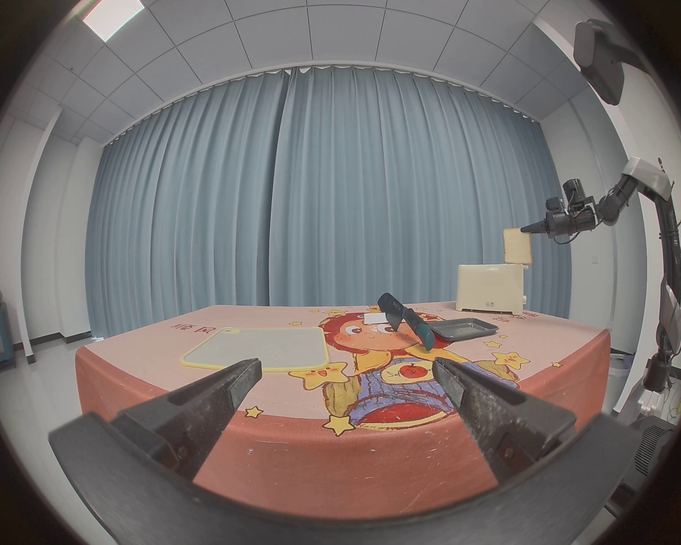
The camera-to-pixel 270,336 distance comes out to 14.9 in.
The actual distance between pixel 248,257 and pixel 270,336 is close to 38.0 in.
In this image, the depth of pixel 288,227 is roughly 47.8 in.
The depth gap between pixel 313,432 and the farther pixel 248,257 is 41.2 in.
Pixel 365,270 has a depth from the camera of 47.4 in.
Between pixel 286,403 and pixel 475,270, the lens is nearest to pixel 286,403.
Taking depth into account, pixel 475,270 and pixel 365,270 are 29.1 in apart.
